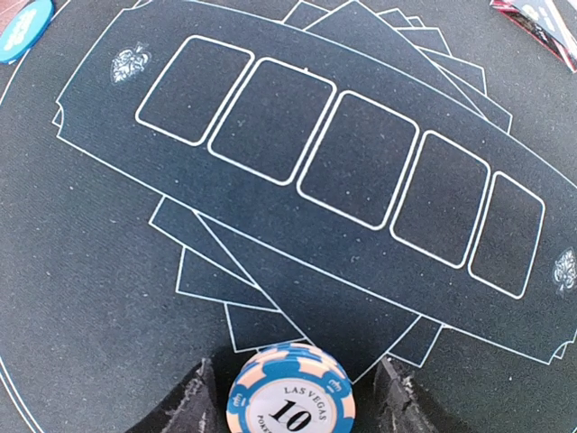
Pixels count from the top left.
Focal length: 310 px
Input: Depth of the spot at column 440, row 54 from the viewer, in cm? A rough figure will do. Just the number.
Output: 11
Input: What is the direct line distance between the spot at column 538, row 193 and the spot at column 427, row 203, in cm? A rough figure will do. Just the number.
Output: 6
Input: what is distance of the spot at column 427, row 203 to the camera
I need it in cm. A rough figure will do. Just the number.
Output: 10
